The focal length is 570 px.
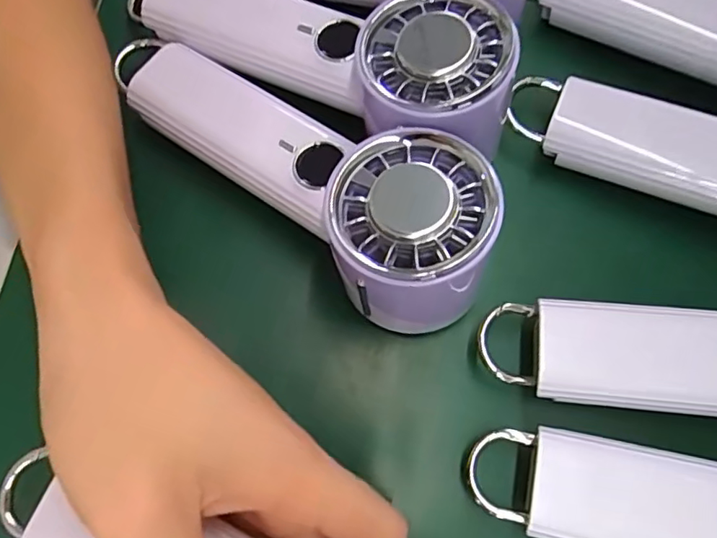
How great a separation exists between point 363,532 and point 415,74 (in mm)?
166

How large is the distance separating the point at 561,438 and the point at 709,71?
0.599 feet

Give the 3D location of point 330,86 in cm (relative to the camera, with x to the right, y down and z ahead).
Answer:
(-1.2, -8.0, 25.1)

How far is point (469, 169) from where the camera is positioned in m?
0.213

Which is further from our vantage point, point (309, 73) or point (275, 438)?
point (309, 73)

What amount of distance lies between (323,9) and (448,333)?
15.9cm

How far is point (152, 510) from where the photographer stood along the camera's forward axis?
0.486ft

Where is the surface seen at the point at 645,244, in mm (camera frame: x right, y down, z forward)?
(138, -12, 275)

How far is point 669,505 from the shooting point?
0.205 m

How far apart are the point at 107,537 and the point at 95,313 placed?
0.206 ft

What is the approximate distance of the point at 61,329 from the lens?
6.79 inches

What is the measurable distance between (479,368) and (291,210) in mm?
109

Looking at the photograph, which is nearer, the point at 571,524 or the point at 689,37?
the point at 571,524

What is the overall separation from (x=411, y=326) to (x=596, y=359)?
73 mm

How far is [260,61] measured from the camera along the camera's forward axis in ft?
0.848

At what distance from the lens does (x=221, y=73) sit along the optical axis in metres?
0.262

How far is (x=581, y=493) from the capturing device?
21.1 centimetres

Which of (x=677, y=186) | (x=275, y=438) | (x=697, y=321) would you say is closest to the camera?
(x=275, y=438)

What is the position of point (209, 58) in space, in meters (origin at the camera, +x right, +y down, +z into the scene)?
(-0.069, -0.098, 0.265)

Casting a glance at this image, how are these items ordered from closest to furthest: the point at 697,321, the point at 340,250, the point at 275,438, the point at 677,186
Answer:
1. the point at 275,438
2. the point at 340,250
3. the point at 697,321
4. the point at 677,186

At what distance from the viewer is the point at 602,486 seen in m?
0.211

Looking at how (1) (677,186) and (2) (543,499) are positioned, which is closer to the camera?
(2) (543,499)

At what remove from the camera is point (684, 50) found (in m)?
0.260
